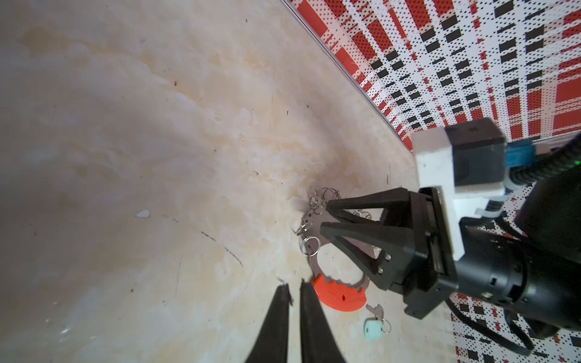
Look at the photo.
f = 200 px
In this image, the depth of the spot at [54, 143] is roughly 11.8 cm.
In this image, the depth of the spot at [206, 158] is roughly 17.8 cm.
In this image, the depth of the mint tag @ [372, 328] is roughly 30.1 cm.
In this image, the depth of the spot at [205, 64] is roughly 19.6 cm.
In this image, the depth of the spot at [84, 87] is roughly 13.2 cm.
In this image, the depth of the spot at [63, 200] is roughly 11.6 cm.
